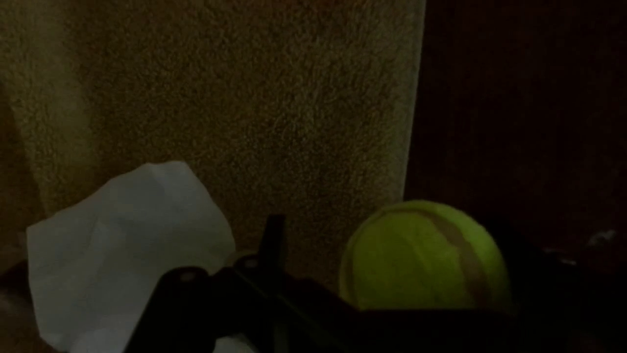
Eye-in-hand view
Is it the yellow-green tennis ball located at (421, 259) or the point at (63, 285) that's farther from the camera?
The point at (63, 285) lies farther out.
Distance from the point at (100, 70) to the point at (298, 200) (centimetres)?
Close to 11.2 centimetres.
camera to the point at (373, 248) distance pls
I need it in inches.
Roughly 5.2 inches.
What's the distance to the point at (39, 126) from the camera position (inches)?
Maybe 6.7 inches.
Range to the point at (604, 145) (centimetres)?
Around 13.9 centimetres.
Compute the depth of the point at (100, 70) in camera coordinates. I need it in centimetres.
Around 17.0 centimetres.
